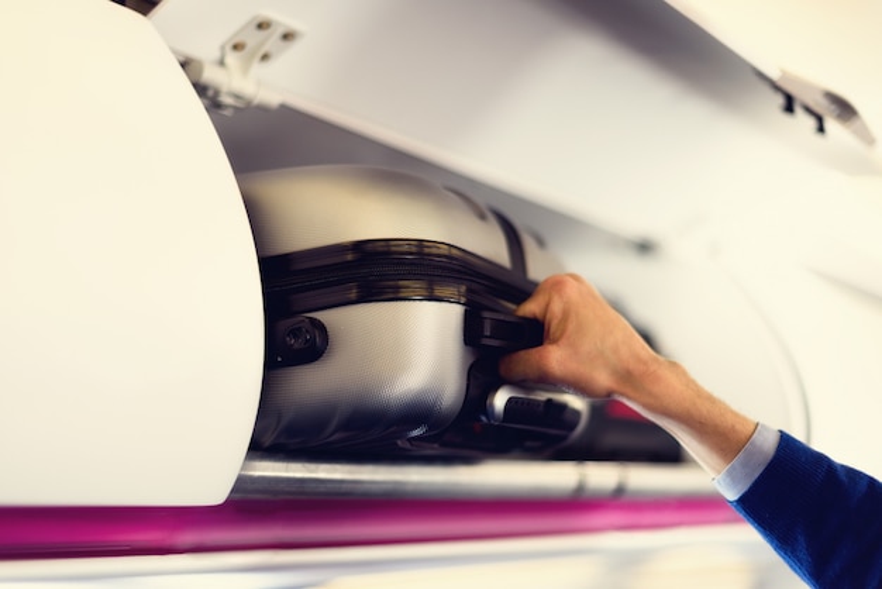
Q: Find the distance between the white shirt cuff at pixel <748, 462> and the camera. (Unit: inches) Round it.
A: Around 56 in.
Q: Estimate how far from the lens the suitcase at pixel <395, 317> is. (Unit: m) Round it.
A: Approximately 1.22 m.
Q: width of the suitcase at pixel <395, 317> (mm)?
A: Approximately 374 mm.
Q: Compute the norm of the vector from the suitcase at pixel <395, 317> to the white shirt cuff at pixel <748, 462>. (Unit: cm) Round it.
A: About 44 cm.
